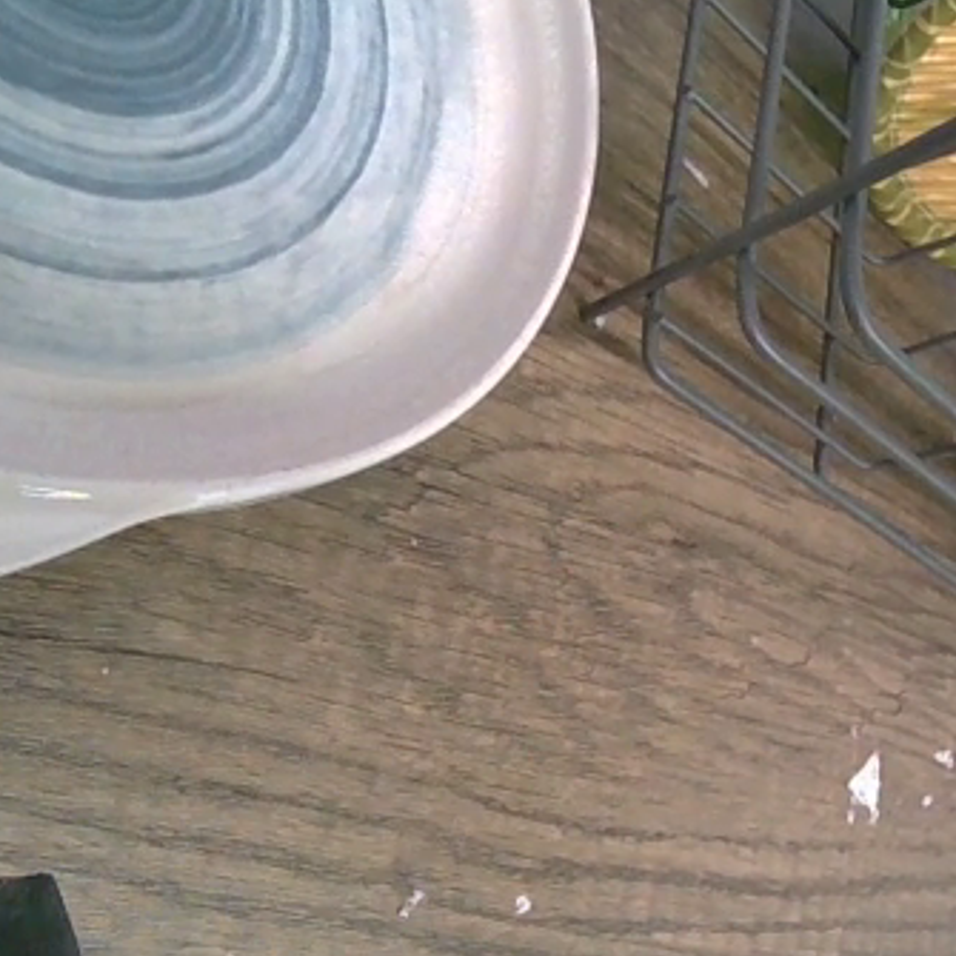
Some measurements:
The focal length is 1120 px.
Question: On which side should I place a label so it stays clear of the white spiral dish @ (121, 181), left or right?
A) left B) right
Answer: B) right

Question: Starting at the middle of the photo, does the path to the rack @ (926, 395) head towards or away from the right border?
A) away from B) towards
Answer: B) towards

